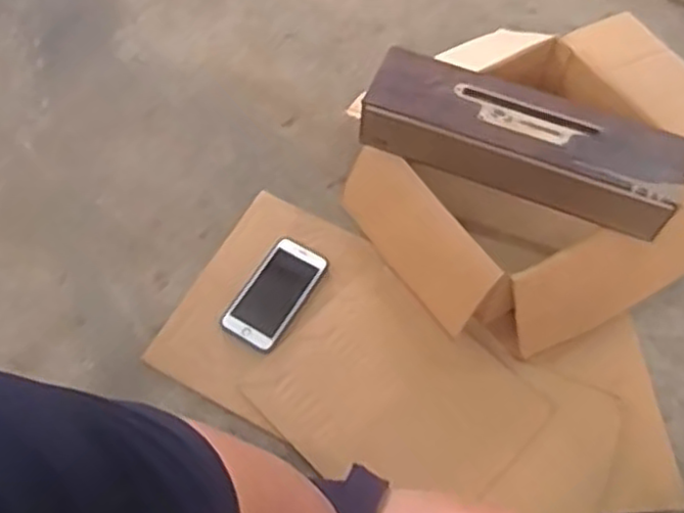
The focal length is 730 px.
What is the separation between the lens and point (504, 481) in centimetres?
86.8

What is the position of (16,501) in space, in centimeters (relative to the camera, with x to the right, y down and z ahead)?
(-10.9, 8.2, 24.4)

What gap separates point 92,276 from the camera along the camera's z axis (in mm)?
995

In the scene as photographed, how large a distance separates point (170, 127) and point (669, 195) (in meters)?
0.705

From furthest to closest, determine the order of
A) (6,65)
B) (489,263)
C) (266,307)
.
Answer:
(6,65) → (266,307) → (489,263)

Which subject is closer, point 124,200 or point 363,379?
point 363,379

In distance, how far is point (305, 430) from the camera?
2.942ft

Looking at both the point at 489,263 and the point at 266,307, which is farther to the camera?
the point at 266,307

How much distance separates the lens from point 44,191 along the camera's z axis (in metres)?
1.043

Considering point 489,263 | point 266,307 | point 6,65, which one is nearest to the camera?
point 489,263

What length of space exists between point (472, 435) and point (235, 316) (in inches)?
13.19

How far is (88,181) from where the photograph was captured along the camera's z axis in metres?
1.059

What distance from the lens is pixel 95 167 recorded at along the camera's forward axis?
107.2 cm

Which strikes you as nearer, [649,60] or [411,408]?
[411,408]

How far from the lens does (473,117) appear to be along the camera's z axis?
85.7 cm

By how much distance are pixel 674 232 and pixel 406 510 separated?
580mm

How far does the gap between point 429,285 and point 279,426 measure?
255mm

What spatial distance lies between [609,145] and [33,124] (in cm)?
81.3

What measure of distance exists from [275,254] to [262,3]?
497mm

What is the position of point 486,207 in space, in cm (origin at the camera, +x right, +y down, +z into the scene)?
(19.8, -6.7, 100.9)

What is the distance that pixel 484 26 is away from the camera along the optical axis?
1208 millimetres

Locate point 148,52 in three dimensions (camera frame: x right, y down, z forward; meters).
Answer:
(-0.317, -0.334, 1.178)

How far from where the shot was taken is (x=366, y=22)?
121.2 centimetres
